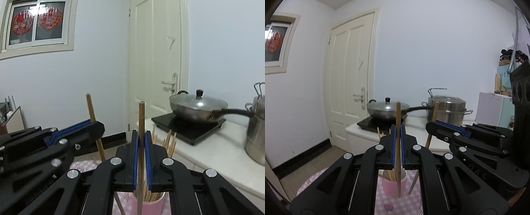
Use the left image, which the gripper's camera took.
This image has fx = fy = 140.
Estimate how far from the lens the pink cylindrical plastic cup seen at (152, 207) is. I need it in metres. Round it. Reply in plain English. The camera is separated from the pink cylindrical plastic cup seen at (152, 207) by 0.25 metres.
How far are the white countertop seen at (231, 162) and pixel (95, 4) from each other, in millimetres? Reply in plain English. Measured point to point, the white countertop seen at (231, 162) and pixel (95, 4) are 1941 millimetres apart.
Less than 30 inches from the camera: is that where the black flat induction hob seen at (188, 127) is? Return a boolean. True
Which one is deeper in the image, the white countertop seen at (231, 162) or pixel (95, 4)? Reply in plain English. Ranking pixel (95, 4) and the white countertop seen at (231, 162) by depth, the farther comes out as pixel (95, 4).
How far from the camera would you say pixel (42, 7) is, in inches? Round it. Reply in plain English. In camera coordinates, pixel (42, 7) has a depth of 43 inches.
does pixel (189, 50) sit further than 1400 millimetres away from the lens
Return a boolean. False
